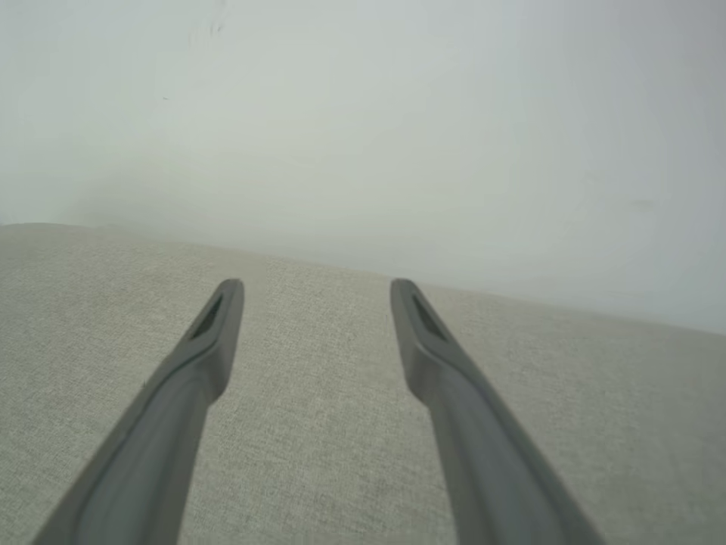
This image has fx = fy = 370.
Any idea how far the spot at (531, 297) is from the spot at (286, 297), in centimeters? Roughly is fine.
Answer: Approx. 38 cm
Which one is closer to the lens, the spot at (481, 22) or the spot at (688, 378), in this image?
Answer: The spot at (688, 378)
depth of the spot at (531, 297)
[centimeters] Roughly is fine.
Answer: Approx. 57 cm
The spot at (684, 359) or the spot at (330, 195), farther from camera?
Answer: The spot at (330, 195)
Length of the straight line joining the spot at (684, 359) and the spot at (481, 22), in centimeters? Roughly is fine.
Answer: Approx. 39 cm
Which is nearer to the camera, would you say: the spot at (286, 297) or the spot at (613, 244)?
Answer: The spot at (286, 297)
